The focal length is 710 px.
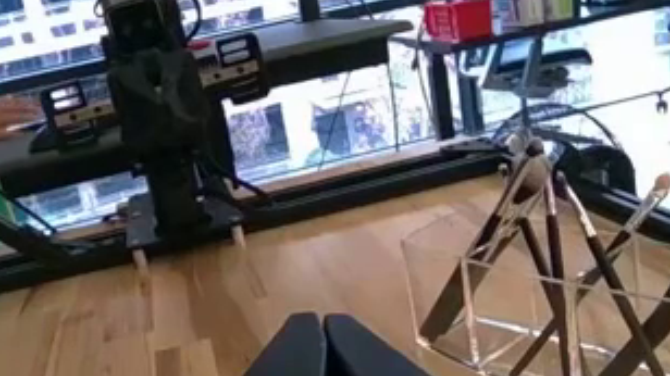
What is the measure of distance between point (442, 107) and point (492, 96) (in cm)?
57.8

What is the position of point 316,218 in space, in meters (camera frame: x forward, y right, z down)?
(0.779, -0.022, 0.034)

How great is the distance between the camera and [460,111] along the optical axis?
3.232 m

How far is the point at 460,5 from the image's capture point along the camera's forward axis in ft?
7.699

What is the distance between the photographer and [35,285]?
0.715m

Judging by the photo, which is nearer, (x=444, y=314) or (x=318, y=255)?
(x=444, y=314)

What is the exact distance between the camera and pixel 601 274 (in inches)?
16.11

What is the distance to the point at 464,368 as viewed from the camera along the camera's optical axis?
45.2 cm

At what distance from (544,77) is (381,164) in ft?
8.473

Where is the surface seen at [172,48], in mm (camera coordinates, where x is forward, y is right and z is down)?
(595, -139, -118)

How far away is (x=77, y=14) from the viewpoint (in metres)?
3.267

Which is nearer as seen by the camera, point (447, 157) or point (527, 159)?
point (527, 159)

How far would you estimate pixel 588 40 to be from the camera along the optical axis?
3590 millimetres

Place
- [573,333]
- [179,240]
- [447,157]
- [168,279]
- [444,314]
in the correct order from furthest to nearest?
[447,157]
[179,240]
[168,279]
[444,314]
[573,333]

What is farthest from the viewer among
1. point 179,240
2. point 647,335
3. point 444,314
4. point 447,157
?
point 447,157

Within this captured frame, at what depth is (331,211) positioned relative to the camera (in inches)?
30.98

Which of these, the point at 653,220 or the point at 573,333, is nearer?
the point at 573,333

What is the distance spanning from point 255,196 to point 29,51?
2908 mm

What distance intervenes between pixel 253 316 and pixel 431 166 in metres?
0.335

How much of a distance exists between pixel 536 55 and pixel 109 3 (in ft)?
8.914

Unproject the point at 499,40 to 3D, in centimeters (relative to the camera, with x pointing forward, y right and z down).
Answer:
(238.6, 52.7, -47.9)

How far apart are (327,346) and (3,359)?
0.556m

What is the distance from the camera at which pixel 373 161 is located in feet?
2.884
